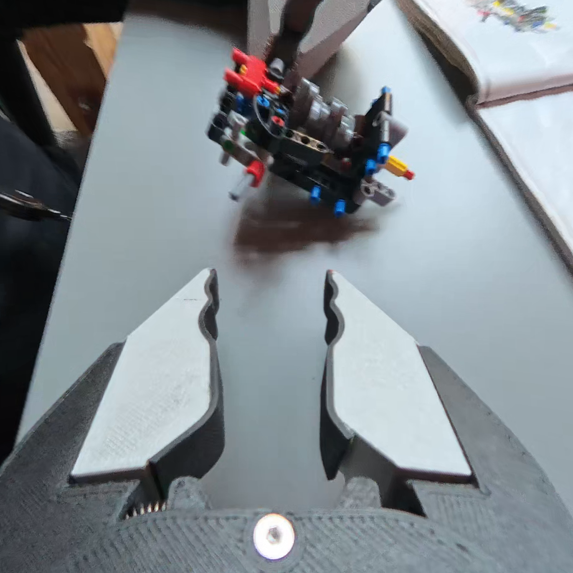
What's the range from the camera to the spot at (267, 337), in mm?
The depth is 172 millimetres.

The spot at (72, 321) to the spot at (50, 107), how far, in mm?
About 1485 millimetres apart.

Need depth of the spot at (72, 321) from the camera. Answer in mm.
I'd estimate 174 millimetres.

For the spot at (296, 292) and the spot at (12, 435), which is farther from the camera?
The spot at (12, 435) is further.

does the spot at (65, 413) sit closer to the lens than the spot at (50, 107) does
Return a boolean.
true

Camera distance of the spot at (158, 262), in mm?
About 190 millimetres from the camera.

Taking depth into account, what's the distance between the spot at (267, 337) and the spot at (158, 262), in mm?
roughly 77 millimetres

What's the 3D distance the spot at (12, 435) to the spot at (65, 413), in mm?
Approximately 231 millimetres.

